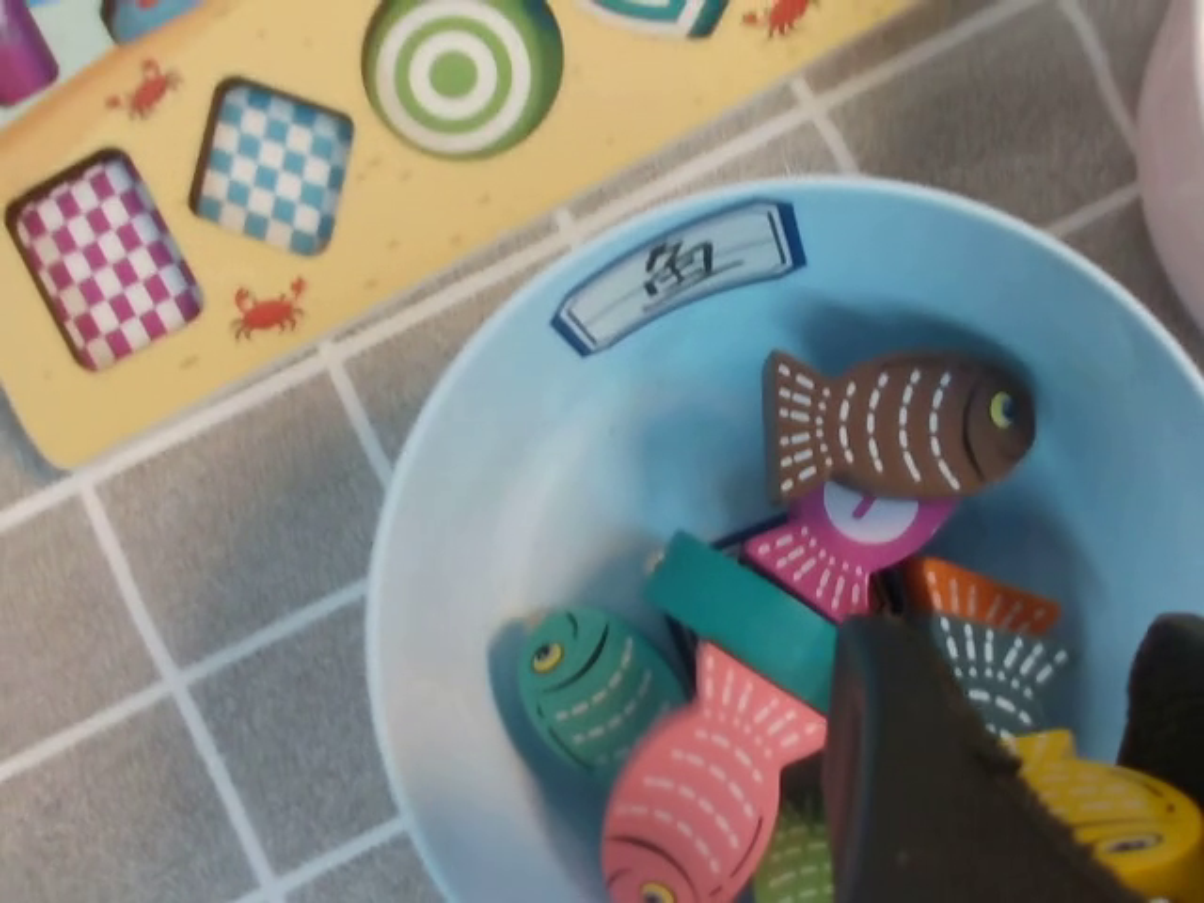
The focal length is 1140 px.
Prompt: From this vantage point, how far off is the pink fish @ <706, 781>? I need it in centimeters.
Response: Maybe 16.6 centimeters.

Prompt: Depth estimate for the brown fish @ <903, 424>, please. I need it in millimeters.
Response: I'd estimate 171 millimeters.

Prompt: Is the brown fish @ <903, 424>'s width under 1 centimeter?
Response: No.

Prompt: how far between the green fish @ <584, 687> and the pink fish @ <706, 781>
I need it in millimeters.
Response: Straight line: 25 millimeters.

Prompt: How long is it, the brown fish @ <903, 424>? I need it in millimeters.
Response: That's around 40 millimeters.

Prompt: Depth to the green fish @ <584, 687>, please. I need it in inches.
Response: Roughly 7.0 inches.

